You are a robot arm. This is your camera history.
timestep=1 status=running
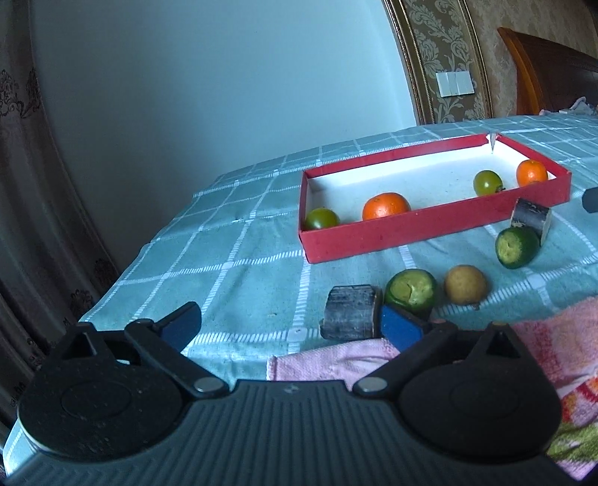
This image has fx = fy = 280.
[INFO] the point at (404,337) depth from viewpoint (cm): 11.1
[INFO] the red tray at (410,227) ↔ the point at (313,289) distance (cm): 9.8
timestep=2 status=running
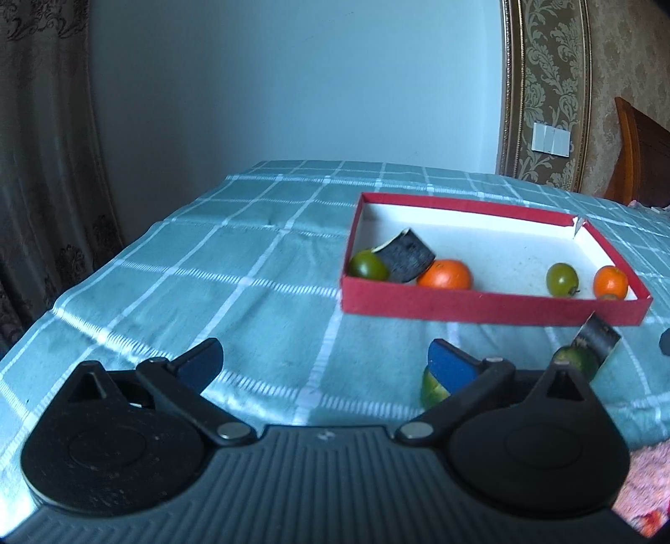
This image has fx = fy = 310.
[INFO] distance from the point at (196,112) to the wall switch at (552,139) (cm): 108.0
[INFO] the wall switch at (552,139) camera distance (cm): 73.5
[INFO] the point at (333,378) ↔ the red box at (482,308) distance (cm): 11.9
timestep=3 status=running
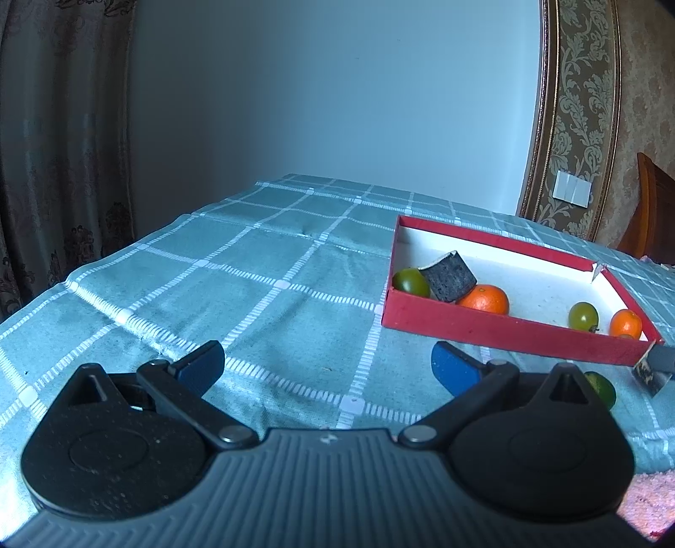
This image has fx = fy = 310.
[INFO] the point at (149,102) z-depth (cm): 74.5
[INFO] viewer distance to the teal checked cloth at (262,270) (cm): 29.7
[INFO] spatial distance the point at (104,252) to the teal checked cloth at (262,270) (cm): 82.5
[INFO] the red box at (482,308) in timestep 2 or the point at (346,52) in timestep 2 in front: red box at (482,308) in timestep 2
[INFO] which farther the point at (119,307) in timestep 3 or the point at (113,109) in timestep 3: point at (113,109) in timestep 3
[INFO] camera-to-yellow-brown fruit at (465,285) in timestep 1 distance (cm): 14.7
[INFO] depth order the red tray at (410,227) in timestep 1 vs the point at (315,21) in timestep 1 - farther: point at (315,21) in timestep 1
